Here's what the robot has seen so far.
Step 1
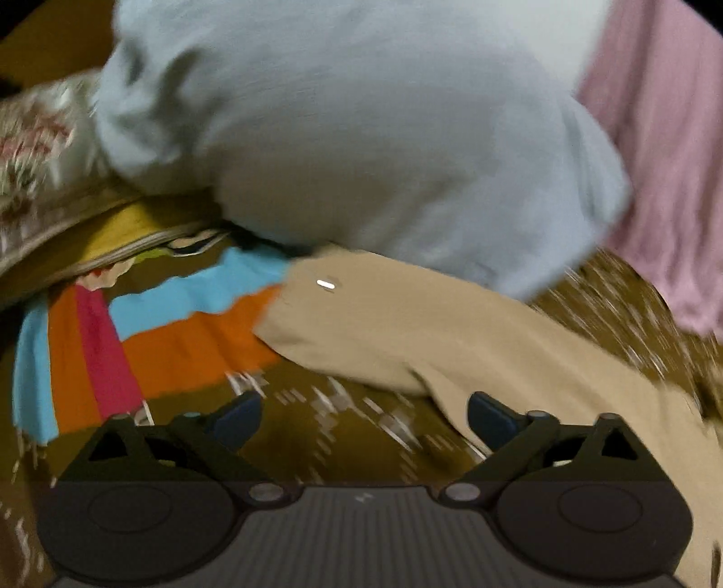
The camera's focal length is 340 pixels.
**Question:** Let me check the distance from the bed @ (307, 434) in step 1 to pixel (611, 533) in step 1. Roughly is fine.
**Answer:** Somewhere around 18 centimetres.

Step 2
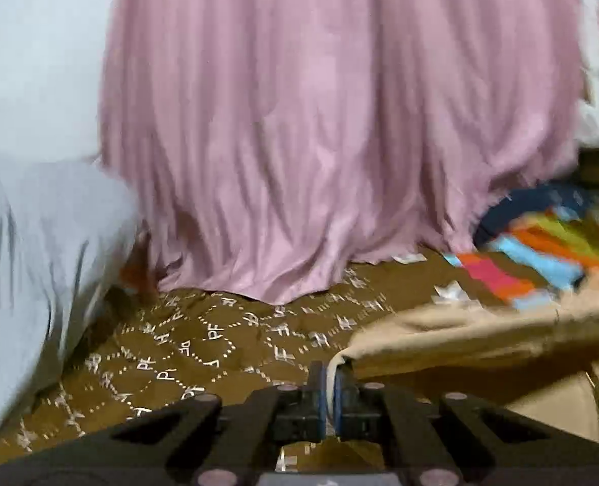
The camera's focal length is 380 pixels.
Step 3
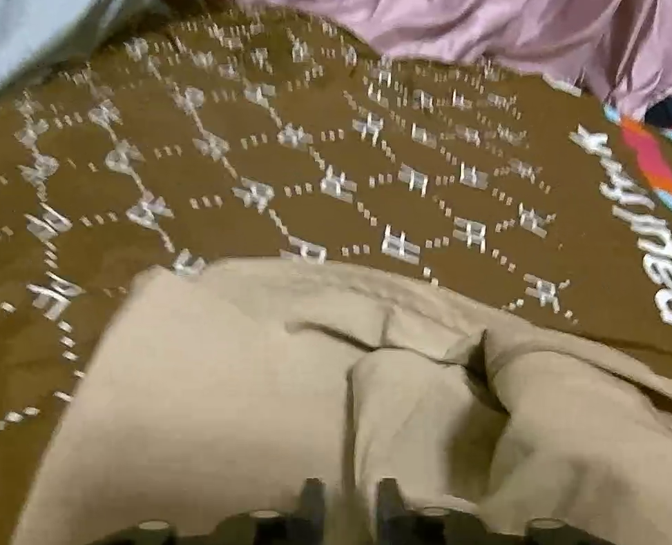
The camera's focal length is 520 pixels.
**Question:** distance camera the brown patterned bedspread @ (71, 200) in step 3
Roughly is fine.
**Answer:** The depth is 31 centimetres.

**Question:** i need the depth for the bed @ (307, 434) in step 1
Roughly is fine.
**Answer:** I'd estimate 20 centimetres.

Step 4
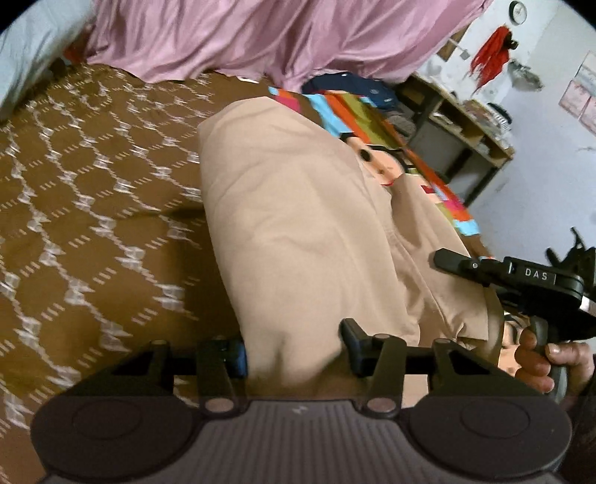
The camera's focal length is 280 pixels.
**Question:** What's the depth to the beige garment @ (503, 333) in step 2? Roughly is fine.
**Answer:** The depth is 16 centimetres.

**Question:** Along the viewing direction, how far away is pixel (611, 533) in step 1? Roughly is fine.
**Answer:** Its depth is about 4 centimetres.

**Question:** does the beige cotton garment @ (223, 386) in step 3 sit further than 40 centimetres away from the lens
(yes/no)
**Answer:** No

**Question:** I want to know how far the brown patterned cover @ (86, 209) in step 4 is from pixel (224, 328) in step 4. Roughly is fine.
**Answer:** Around 25 centimetres, point to point.

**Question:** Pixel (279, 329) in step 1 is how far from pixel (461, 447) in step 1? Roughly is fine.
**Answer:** Estimated: 16 centimetres.

